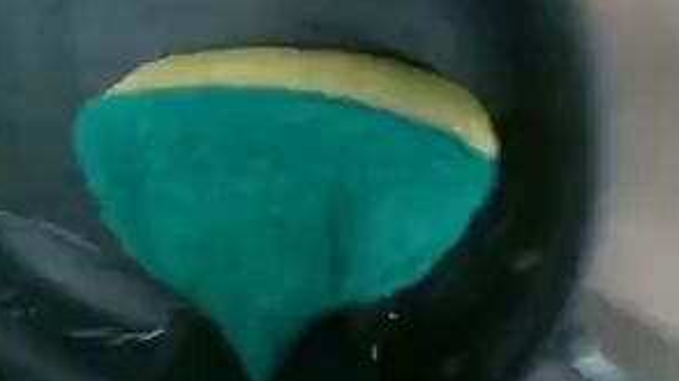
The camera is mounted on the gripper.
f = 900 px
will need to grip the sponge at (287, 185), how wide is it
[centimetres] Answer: 5.9
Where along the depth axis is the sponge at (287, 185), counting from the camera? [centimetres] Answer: 13.8
